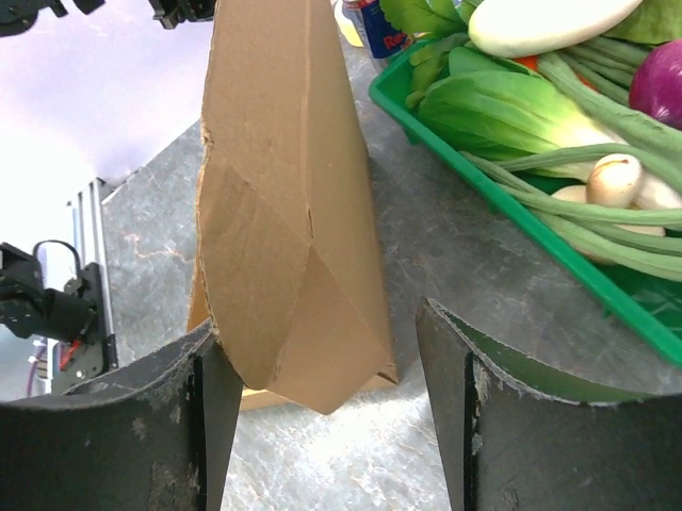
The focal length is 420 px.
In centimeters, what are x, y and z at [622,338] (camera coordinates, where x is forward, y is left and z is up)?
(29.5, -20.3, -5.9)

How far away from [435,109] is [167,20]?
0.23m

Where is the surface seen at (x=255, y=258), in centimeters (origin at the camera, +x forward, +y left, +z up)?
(11.2, 2.2, -0.1)

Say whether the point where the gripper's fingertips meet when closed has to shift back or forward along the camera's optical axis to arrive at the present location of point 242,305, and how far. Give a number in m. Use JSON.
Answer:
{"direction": "back", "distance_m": 0.038}

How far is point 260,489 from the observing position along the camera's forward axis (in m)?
0.37

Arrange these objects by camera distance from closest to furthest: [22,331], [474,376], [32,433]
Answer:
1. [32,433]
2. [474,376]
3. [22,331]

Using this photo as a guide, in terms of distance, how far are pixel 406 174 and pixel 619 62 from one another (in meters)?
0.20

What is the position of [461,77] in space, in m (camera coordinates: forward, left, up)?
(0.350, -0.104, 0.151)

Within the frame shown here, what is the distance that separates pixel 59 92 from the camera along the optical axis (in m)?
0.65

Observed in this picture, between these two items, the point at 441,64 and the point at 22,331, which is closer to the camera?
the point at 441,64

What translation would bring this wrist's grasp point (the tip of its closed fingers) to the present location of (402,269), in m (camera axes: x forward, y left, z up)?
(0.251, -0.063, 0.005)

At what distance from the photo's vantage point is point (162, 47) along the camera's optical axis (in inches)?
25.91

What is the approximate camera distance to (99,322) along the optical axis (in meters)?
0.57

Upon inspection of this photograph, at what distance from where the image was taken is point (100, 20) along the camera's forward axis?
60.2cm

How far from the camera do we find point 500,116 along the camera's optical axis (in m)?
0.34

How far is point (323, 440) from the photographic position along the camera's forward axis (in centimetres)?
36.4

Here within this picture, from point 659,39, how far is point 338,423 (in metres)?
0.39

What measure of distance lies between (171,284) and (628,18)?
547 mm

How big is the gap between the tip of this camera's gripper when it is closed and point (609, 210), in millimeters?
203

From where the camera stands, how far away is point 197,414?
9.0 cm

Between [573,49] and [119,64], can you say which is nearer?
[573,49]

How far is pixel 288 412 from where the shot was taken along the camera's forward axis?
39.2 centimetres

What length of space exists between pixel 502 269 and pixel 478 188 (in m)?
0.07

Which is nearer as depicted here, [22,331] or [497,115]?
[497,115]

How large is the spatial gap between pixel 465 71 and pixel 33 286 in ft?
1.75

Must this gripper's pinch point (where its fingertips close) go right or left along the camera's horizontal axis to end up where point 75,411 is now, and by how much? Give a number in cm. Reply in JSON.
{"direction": "left", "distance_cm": 3.0}

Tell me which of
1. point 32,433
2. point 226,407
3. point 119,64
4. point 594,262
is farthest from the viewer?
point 119,64
